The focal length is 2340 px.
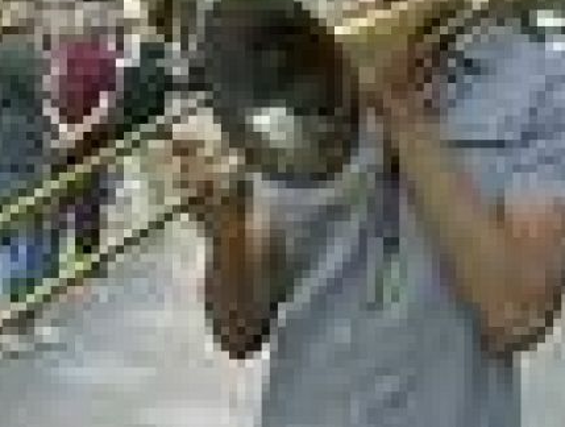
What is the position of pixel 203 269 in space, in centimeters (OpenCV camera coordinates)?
(-10, 7, 282)

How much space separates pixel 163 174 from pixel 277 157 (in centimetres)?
19

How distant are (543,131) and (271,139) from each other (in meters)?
0.30

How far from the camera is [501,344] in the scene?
2612mm

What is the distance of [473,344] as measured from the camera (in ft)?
8.82

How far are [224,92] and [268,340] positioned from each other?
1.19ft

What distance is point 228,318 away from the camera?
2837 millimetres

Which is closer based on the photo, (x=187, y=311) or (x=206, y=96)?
(x=206, y=96)

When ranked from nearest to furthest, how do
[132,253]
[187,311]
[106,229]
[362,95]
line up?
1. [362,95]
2. [132,253]
3. [106,229]
4. [187,311]

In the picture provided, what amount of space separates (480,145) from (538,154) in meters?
0.07

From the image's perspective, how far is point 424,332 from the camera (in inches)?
105

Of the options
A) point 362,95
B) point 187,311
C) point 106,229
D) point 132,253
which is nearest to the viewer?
point 362,95

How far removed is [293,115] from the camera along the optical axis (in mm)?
2590

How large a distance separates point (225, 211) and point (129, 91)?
1.15ft

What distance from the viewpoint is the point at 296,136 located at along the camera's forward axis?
8.55 ft

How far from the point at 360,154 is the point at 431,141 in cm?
17

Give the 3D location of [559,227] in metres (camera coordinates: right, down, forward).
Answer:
(0.30, 0.01, 2.55)

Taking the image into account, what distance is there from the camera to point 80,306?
1221 cm

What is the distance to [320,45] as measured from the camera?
254cm

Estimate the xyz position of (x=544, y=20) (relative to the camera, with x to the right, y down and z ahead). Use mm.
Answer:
(369, -272, 3310)

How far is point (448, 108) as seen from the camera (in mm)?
2650

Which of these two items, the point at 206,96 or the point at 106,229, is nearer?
the point at 206,96

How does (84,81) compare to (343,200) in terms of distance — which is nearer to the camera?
(343,200)
